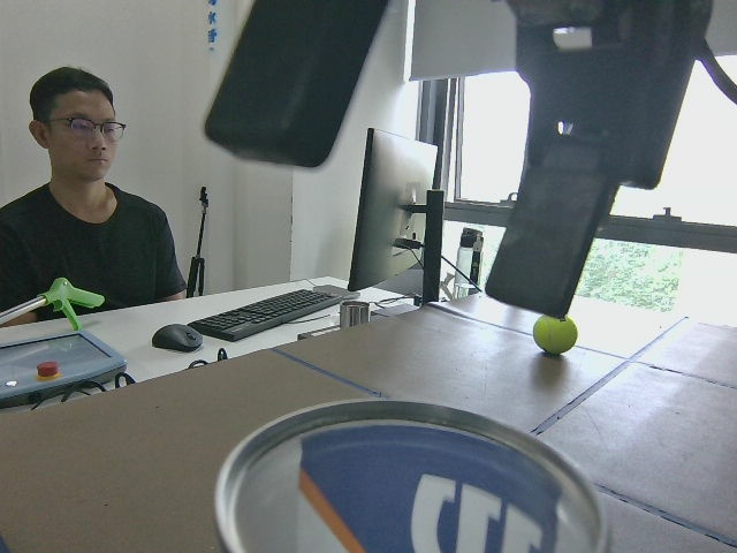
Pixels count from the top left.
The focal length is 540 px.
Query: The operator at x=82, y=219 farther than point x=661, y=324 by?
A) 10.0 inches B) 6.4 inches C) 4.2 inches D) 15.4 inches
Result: A
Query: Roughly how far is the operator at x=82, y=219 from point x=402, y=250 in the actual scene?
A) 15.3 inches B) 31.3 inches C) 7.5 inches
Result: B
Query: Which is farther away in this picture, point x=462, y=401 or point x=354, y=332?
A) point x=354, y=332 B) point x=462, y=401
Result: A
